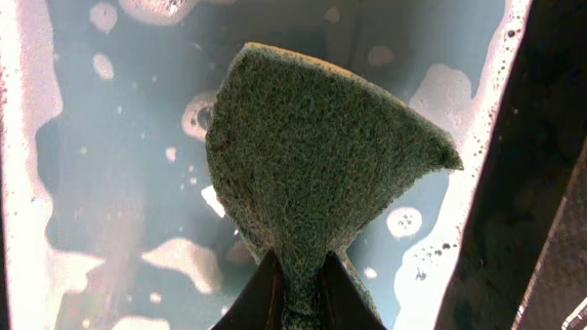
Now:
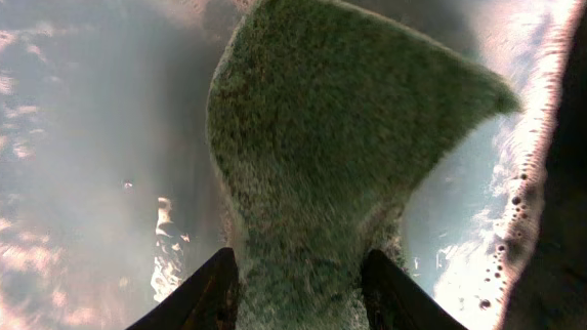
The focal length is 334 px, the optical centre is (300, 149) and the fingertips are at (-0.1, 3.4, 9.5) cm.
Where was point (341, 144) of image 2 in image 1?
[307, 196]
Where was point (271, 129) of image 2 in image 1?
[253, 178]
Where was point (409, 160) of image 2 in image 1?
[365, 206]
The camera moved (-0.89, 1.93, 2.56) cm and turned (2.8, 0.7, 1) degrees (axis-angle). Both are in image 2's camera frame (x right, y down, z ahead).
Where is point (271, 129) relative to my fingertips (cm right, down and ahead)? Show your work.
Same point in image 1: (253, 178)
Lens distortion: small
Corrected for the turn = (253, 178) rotated by (-2.8, -0.7, -1) degrees = (249, 195)
Disparity in y = 195 − 129 = 66 px
Pixels from centre = 195 − 149 = 46 px
Depth = (focal length × move down − pixels from centre × move ahead) / disparity = (334 × 1.93 − 46 × 2.56) / 66 = (644.62 − 117.76) / 66 = 526.86 / 66 = 8.0 cm
Right of the camera = (x − centre x) × depth / focal length = (271 − 300) × 8.0 / 334 = -0.7 cm
Down from the camera = (y − centre y) × depth / focal length = (129 − 149) × 8.0 / 334 = -0.5 cm
Offset = (right, down, depth) − fingertips = (-0.7, -0.5, 8.0) − (-0.1, 3.4, 9.5) = (-0.6, -3.9, -1.5) cm
Between the fingers? no
